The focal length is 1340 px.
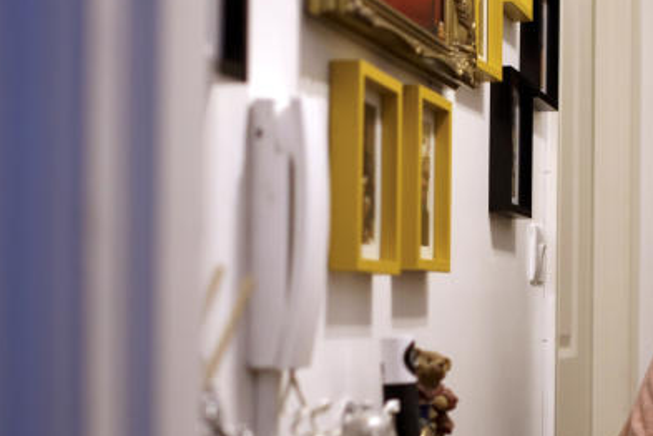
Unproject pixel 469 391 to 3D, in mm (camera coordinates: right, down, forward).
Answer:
(179, 219, 1680)

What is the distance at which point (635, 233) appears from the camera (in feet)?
9.71

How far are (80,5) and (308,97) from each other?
646 mm

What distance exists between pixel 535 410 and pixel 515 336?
20 cm

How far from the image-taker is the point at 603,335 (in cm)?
291

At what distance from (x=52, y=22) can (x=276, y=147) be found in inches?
19.2

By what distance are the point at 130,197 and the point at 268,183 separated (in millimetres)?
490

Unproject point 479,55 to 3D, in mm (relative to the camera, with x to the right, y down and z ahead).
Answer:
(190, -201, 1681)

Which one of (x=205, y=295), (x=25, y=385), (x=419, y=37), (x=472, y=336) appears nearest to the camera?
(x=25, y=385)

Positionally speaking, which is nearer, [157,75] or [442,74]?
[157,75]

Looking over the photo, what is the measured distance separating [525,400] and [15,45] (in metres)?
1.55

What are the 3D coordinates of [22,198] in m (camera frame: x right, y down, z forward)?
(-0.12, -0.01, 0.55)

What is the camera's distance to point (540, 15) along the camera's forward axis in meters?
2.08

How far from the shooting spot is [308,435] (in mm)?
1064

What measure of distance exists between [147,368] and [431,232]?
0.92 meters

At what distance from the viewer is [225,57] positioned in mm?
1003

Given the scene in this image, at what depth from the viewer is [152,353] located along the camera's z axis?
1.79 feet

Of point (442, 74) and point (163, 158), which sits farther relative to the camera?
point (442, 74)

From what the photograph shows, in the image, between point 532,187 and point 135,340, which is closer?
point 135,340

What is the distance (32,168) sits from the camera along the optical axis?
56 centimetres

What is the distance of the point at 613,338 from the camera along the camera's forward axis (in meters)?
2.91

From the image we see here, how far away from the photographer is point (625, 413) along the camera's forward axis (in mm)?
2866

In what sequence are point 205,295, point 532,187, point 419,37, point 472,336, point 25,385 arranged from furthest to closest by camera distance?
point 532,187, point 472,336, point 419,37, point 205,295, point 25,385
